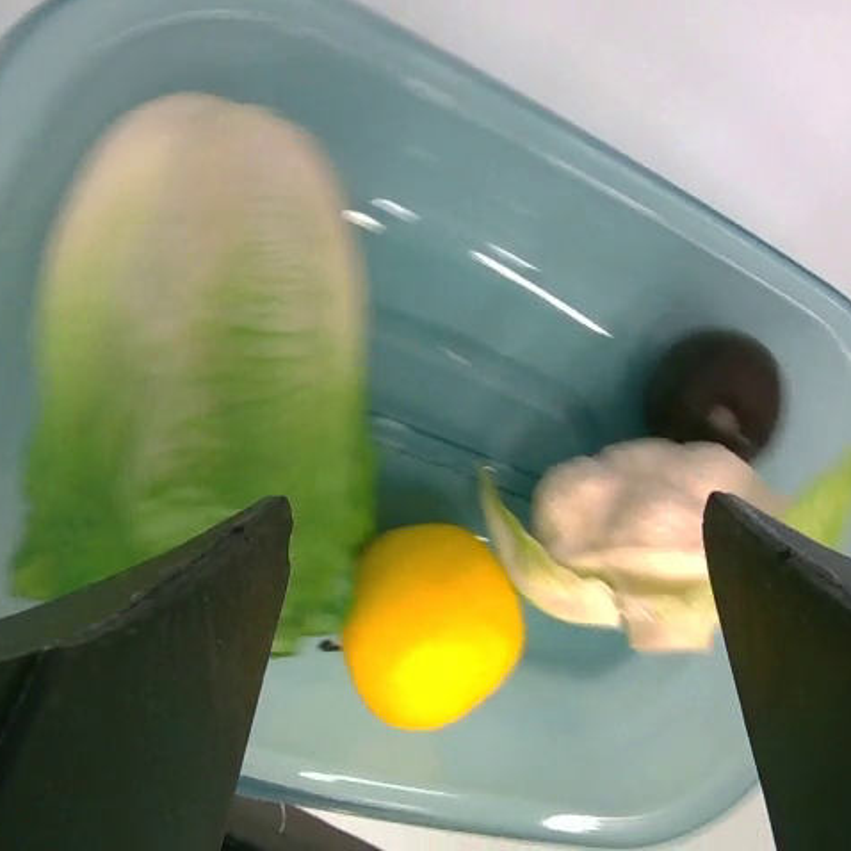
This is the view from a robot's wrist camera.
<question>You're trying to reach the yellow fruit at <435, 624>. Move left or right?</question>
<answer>Left.</answer>
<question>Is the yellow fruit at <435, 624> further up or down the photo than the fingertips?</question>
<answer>Down.</answer>
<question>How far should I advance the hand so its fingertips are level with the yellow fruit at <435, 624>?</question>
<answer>About 2.1 centimetres.</answer>
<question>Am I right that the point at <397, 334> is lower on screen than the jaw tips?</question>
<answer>No.</answer>
